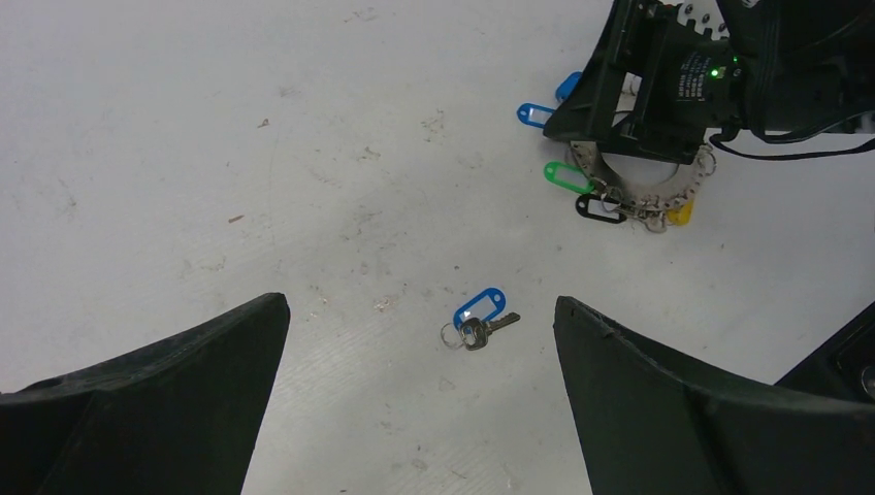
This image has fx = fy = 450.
Q1. To back away from the yellow tag near (679, 216), should the gripper move toward the right or left side of the image?
A. right
B. left
A1. B

Q2. What sign is the yellow tag near (679, 216)'s horizontal offset from centre if rightward counts as positive, positive or negative?
A. negative
B. positive
A2. B

